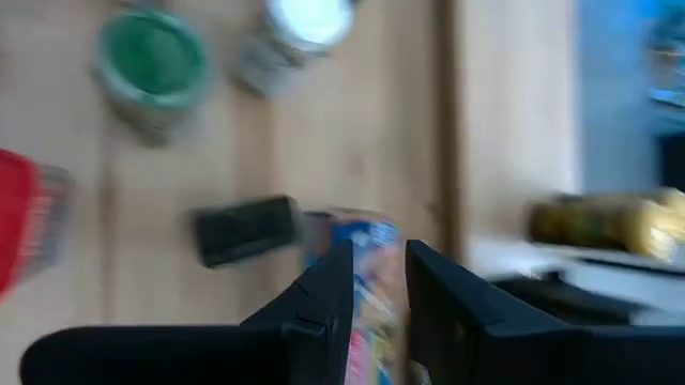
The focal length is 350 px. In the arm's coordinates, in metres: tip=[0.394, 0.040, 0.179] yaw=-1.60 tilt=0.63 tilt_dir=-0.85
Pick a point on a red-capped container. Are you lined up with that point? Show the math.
Red-capped container: pixel (34, 183)
Going straight down, the gripper lands at: (279, 233)
Gap right in the image ≈ -0.113 m
Gap up in the image ≈ 0.025 m
Image right, in the arm's axes = (cos(yaw), sin(yaw)) = (cos(-1.60), sin(-1.60)) = (-0.029, -1.000)
Image up, in the arm's axes = (-sin(yaw), cos(yaw)) = (1.000, -0.029)
Move = gap right × image right + gap up × image up = -0.113 × (-0.029, -1.000) + 0.025 × (1.000, -0.029) = (0.028, 0.112) m
Target = tip + move = (0.394, 0.040) + (0.028, 0.112) = (0.422, 0.152) m
Length of the move = √(0.028² + 0.112²) = 0.115 m
Lined up (within 0.02 m)? 0.115 ≥ 0.02, so no
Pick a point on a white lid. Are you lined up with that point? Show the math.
White lid: pixel (313, 20)
Going straight down, the gripper lands at: (279, 233)
Gap right in the image ≈ 0.009 m
Gap up in the image ≈ 0.117 m
Image right, in the arm's axes = (cos(yaw), sin(yaw)) = (cos(-1.60), sin(-1.60)) = (-0.029, -1.000)
Image up, in the arm's axes = (-sin(yaw), cos(yaw)) = (1.000, -0.029)
Move = gap right × image right + gap up × image up = 0.009 × (-0.029, -1.000) + 0.117 × (1.000, -0.029) = (0.117, -0.012) m
Target = tip + move = (0.394, 0.040) + (0.117, -0.012) = (0.511, 0.028) m
Length of the move = √(0.117² + (-0.012)²) = 0.118 m
Lined up (within 0.02 m)? 0.118 ≥ 0.02, so no
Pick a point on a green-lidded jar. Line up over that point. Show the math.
Green-lidded jar: pixel (153, 71)
Going straight down, the gripper lands at: (279, 233)
Gap right in the image ≈ -0.067 m
Gap up in the image ≈ 0.074 m
Image right, in the arm's axes = (cos(yaw), sin(yaw)) = (cos(-1.60), sin(-1.60)) = (-0.029, -1.000)
Image up, in the arm's axes = (-sin(yaw), cos(yaw)) = (1.000, -0.029)
Move = gap right × image right + gap up × image up = -0.067 × (-0.029, -1.000) + 0.074 × (1.000, -0.029) = (0.076, 0.065) m
Target = tip + move = (0.394, 0.040) + (0.076, 0.065) = (0.470, 0.105) m
Length of the move = √(0.076² + 0.065²) = 0.100 m
Lined up before the move (within 0.02 m)? 0.100 ≥ 0.02, so no
